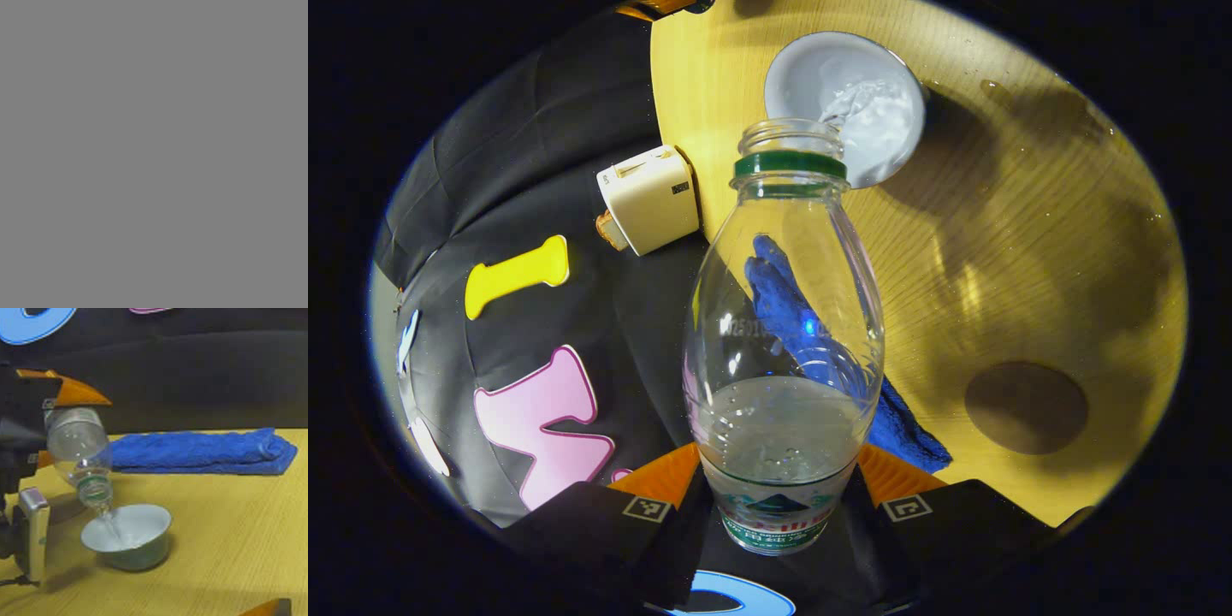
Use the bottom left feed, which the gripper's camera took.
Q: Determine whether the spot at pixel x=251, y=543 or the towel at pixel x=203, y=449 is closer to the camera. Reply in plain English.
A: It looks like the spot at pixel x=251, y=543 is nearer.
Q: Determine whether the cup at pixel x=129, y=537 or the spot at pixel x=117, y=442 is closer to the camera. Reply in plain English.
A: It looks like the cup at pixel x=129, y=537 is nearer.
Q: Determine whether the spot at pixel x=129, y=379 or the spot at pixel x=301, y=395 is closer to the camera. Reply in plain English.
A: It looks like the spot at pixel x=301, y=395 is nearer.
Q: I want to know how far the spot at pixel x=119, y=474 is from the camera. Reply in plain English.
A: Around 0.589 m.
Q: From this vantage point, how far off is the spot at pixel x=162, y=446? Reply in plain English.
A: Approximately 0.608 m.
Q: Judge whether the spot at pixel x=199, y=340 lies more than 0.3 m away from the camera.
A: yes
